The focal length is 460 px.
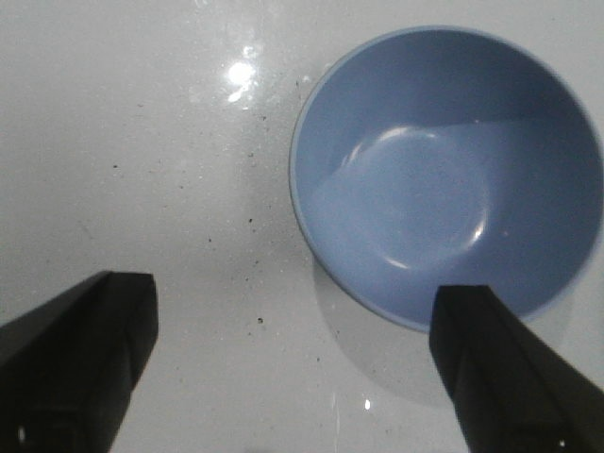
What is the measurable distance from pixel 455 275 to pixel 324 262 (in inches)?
3.29

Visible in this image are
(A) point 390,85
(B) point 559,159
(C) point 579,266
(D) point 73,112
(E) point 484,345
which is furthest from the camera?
(D) point 73,112

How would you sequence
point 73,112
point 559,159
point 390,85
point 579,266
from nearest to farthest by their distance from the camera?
point 579,266
point 559,159
point 390,85
point 73,112

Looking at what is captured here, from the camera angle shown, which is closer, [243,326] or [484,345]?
[484,345]

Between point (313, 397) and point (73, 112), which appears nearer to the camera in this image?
point (313, 397)

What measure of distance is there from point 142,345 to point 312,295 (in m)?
0.154

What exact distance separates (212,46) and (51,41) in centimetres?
9.7

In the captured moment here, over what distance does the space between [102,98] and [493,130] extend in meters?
0.218

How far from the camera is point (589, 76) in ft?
0.889

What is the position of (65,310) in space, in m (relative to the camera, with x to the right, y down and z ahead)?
(-0.044, 0.019, 0.087)

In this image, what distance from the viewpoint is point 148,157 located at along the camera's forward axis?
26.1cm

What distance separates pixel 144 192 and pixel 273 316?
98 millimetres

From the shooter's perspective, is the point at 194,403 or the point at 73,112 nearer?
the point at 194,403

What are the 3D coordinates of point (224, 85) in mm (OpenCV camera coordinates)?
(-46, -70, 271)

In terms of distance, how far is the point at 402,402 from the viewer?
0.759ft

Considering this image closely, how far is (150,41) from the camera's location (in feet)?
0.914

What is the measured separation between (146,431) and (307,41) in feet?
0.751

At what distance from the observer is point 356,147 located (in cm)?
25.3

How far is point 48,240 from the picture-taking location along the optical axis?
0.823 ft

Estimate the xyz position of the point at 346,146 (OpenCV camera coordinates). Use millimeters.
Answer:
(24, -32, 250)

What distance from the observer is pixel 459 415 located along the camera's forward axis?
89 millimetres

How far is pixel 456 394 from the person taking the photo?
91 millimetres

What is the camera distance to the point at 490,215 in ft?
0.801
